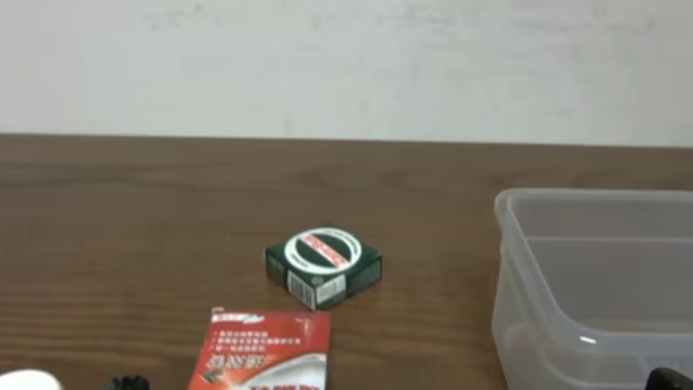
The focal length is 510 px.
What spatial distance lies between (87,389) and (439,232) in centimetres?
28.5

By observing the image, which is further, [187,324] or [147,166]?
[147,166]

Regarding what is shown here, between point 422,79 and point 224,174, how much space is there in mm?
243

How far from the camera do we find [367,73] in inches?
23.09

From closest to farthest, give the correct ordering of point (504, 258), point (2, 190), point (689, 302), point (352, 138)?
point (504, 258), point (689, 302), point (2, 190), point (352, 138)

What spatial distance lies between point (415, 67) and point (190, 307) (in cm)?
36.3

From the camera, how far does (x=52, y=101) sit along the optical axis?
61.2 cm

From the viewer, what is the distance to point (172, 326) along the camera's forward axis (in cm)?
34.8

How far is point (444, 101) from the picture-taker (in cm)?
59.9

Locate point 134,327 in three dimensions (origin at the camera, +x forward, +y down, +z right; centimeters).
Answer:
(34.7, 8.8, -13.9)

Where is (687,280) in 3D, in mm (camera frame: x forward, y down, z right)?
(324, 57, 230)

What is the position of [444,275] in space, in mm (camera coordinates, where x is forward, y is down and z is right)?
(395, 63, 77)

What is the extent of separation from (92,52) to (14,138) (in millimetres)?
139

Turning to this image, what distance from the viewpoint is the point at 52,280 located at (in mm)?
390

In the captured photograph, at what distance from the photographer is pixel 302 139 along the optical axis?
62.1cm

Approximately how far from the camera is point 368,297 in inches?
14.66

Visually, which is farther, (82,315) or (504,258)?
(82,315)

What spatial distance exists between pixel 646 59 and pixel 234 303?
0.525 meters

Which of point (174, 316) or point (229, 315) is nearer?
point (229, 315)

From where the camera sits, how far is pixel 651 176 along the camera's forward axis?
547 mm

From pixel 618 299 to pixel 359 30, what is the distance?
1.245ft

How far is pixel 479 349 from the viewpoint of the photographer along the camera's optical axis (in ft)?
1.069

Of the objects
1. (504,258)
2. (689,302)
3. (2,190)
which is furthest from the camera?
(2,190)
